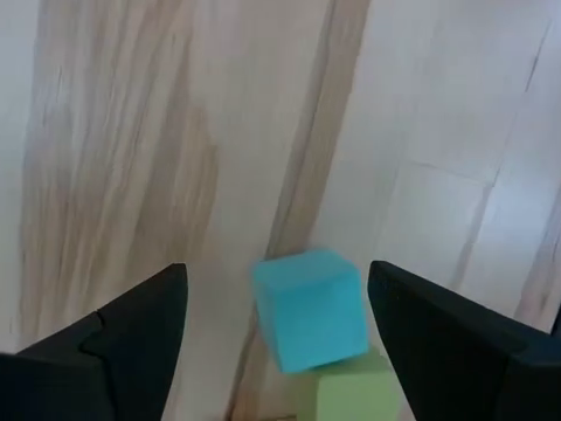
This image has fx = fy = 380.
Along the image's horizontal axis, which side of the jaws does the green block located at (345,391) fall on? Answer: right
Ignoring left and right, is the green block located at (345,391) up or down from the light blue cube located at (307,282) in the picture? Answer: down
